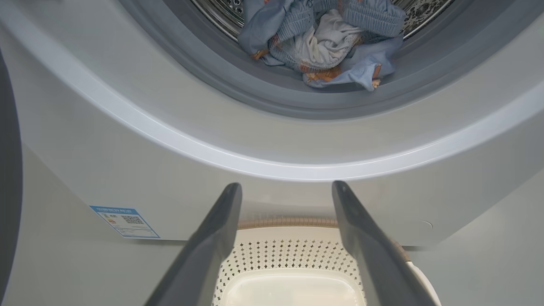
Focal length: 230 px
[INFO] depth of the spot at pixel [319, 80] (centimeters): 21.7
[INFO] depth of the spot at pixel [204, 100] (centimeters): 23.6
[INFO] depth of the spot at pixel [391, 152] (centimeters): 26.0
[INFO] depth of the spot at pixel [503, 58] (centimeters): 18.2
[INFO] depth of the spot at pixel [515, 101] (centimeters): 20.1
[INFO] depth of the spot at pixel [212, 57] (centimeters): 20.9
